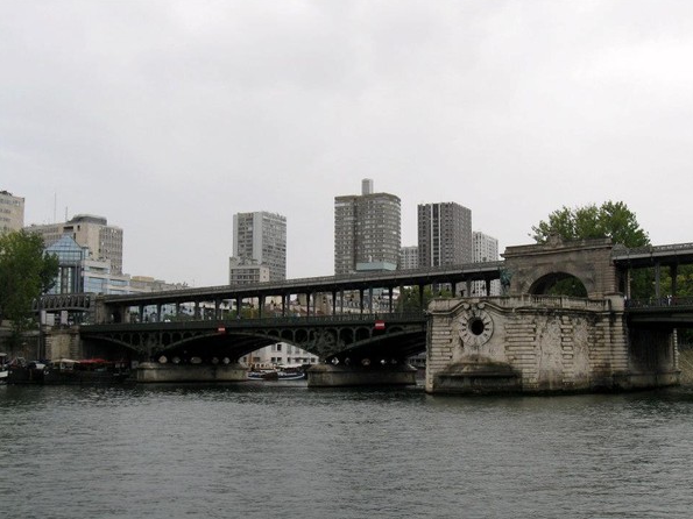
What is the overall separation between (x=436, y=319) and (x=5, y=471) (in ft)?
156

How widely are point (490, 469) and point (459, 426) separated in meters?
15.2

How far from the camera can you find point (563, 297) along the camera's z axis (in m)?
77.6

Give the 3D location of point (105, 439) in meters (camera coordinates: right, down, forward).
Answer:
(-11.94, 8.92, 47.71)

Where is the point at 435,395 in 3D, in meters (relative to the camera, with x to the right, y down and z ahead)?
(7.18, 11.01, 78.13)

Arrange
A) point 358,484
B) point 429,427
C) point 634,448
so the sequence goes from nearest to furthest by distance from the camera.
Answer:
point 358,484, point 634,448, point 429,427

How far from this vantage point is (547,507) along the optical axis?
29286mm

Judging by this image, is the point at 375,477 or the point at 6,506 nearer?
the point at 6,506

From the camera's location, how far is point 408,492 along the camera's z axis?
1263 inches

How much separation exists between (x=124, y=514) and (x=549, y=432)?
1012 inches

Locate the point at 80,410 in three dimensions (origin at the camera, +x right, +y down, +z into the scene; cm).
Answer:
(-1851, 1052, 6715)

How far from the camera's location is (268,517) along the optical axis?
92.6 ft

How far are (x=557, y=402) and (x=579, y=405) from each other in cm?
341

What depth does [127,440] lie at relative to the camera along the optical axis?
47329 mm

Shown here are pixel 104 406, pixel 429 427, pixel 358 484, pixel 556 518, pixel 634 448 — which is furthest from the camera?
pixel 104 406

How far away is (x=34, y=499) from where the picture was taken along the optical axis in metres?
30.9

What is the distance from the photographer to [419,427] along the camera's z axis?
51821mm

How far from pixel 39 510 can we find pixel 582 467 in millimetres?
19916

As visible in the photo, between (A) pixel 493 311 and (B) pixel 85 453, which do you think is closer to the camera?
(B) pixel 85 453

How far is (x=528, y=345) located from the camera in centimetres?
7475

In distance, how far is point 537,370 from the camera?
7494cm

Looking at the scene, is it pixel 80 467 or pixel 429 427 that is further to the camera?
pixel 429 427

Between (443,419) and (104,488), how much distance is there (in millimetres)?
26859
